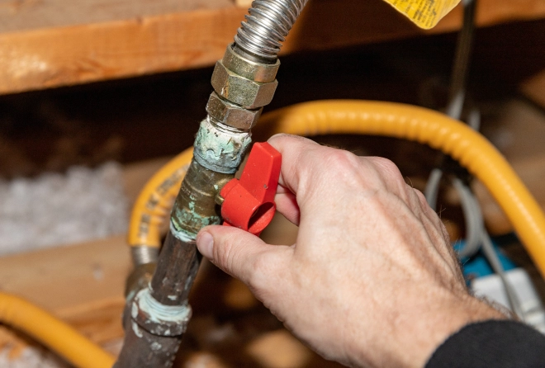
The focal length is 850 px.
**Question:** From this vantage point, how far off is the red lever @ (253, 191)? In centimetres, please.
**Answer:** Roughly 52.5 cm.

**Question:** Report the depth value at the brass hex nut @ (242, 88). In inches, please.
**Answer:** Roughly 20.3 in.

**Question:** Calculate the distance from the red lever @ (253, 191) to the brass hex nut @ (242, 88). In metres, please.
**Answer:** Roughly 0.063 m.

